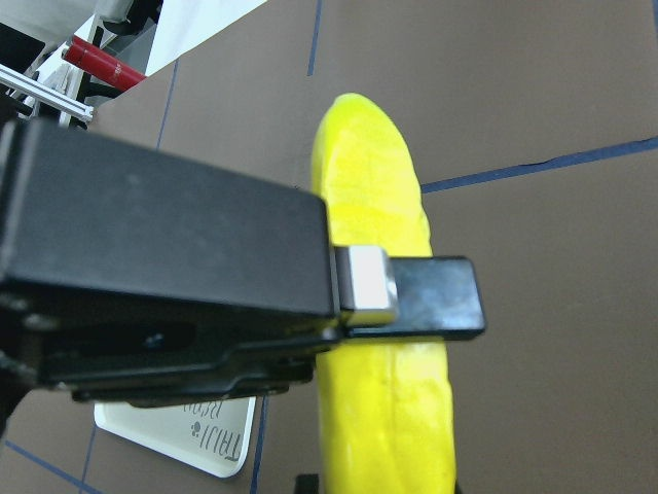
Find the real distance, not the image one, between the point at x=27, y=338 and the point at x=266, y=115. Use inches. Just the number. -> 26
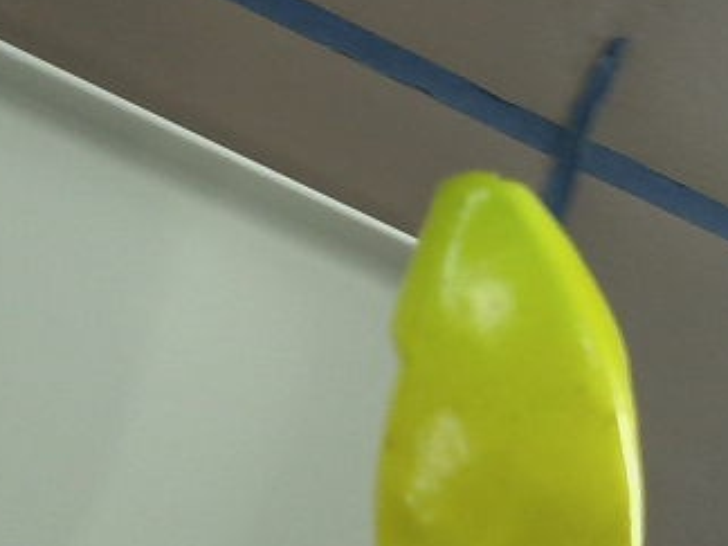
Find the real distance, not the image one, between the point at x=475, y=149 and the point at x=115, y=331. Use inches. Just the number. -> 4
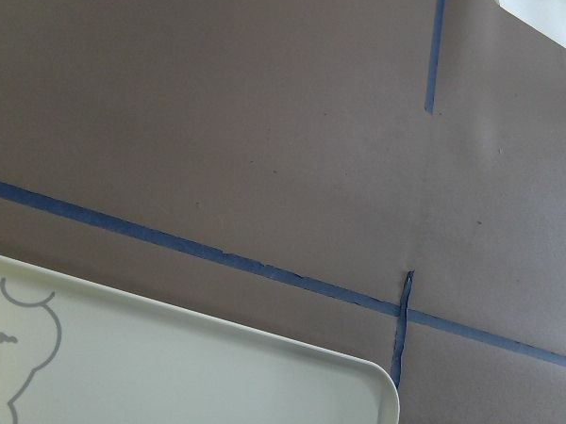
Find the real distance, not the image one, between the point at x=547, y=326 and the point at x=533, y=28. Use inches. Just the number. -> 14
